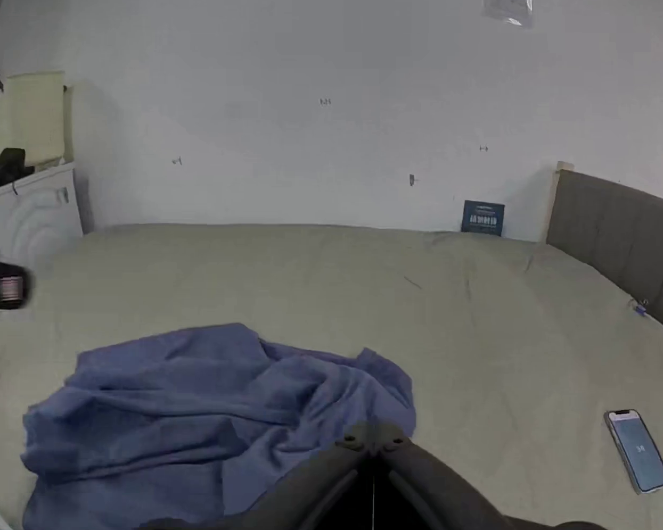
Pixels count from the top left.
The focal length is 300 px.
Give me the range from the camera to point (597, 160).
1. 184 cm 2. 93 cm
2
Give me the range from the camera to point (556, 140).
1. 199 cm 2. 94 cm
2
Give me the range from the camera to point (277, 97).
1. 65 cm 2. 41 cm 3. 164 cm 4. 104 cm
4
